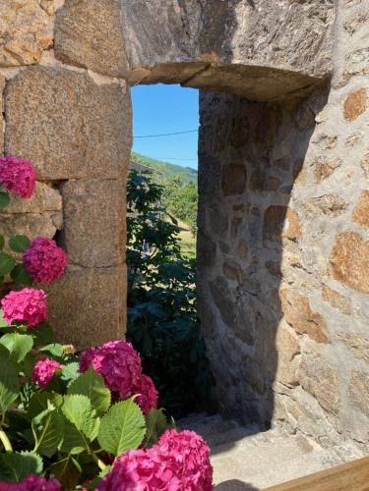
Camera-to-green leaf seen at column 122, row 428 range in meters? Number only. 1.82
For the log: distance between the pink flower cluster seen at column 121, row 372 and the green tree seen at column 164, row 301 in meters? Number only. 2.67
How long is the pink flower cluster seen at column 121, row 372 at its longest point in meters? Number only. 0.25
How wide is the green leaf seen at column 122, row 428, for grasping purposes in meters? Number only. 0.12
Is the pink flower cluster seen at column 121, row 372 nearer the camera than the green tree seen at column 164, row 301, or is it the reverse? pink flower cluster
